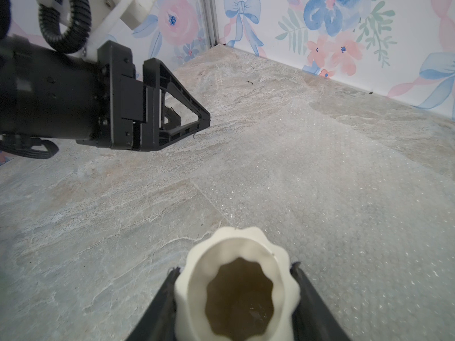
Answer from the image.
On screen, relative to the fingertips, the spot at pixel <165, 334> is lower.
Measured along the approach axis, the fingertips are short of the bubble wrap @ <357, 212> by 0.178 meters.
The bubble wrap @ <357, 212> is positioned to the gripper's right.
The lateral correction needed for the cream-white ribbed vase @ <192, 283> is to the left.
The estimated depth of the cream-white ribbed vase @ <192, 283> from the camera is 0.079 meters.
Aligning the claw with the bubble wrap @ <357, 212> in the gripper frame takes 0.165 meters right and 0.099 meters down.
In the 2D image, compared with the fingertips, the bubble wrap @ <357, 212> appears higher.
